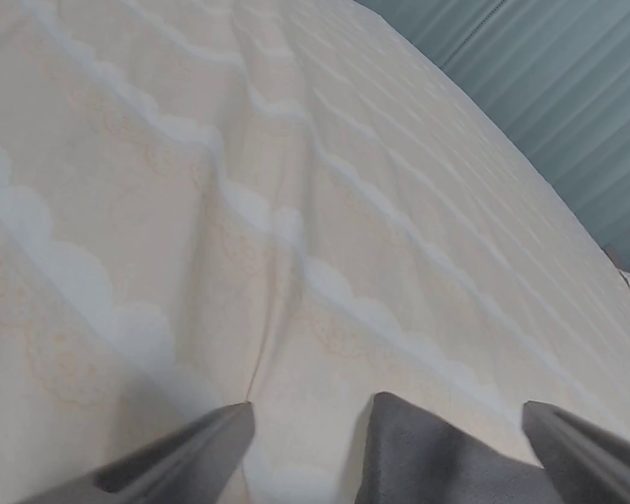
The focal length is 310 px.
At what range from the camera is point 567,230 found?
0.637m

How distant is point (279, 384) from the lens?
9.6 centimetres

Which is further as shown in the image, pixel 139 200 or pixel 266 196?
pixel 266 196

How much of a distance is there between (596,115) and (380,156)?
4.887ft

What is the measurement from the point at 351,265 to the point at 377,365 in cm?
4.8

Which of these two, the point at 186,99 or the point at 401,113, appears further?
the point at 401,113

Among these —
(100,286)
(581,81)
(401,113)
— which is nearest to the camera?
(100,286)

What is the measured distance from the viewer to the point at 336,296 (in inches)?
5.12

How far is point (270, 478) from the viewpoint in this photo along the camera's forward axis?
0.078 m

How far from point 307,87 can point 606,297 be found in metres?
0.746

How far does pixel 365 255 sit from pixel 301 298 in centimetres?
5.1

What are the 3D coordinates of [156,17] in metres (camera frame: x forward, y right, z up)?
(0.178, -0.116, 0.157)

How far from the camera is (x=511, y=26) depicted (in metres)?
0.963

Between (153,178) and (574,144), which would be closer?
(153,178)

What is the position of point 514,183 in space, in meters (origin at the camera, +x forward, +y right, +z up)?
(0.515, 0.379, 0.137)

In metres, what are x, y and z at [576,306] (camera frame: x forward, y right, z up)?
(0.323, 0.346, -0.075)

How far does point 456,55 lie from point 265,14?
48.70 inches

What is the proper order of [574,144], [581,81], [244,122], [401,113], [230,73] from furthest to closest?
[574,144] → [581,81] → [401,113] → [230,73] → [244,122]

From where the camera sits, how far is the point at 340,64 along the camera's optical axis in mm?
319

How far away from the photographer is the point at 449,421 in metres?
0.121

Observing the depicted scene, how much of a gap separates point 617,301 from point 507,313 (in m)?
0.756

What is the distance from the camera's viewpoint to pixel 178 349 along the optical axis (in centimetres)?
8.7

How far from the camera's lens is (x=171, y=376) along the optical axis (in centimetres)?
8.2
